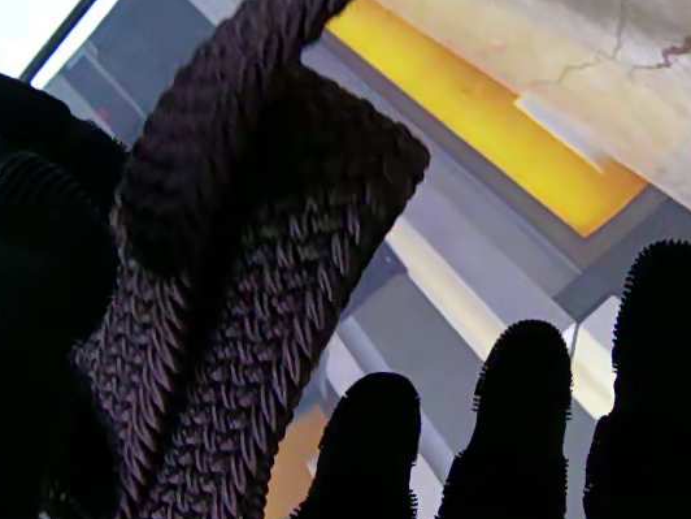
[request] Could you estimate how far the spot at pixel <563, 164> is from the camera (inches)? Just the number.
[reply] 22.0
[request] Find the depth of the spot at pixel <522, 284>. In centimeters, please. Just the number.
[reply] 52.0
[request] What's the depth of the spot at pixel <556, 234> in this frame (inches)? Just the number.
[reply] 20.8
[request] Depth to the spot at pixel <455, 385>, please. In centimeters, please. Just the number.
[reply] 50.5
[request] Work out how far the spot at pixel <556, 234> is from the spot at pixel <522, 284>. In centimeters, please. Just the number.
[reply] 4.8
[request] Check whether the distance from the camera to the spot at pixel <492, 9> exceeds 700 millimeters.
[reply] no
